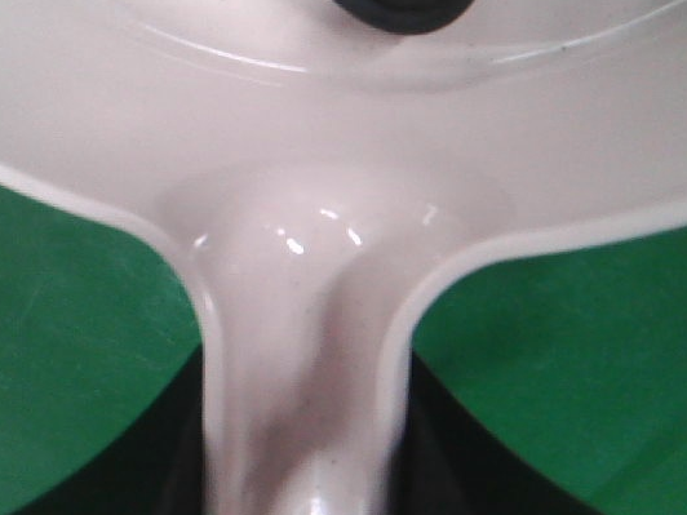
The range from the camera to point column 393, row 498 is 7 centimetres.
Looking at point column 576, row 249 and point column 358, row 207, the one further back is point column 576, row 249.
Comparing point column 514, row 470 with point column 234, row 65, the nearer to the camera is point column 514, row 470.
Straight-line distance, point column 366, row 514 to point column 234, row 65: 10 centimetres.
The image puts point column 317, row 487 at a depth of 10 centimetres.
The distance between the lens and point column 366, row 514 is 7 centimetres.
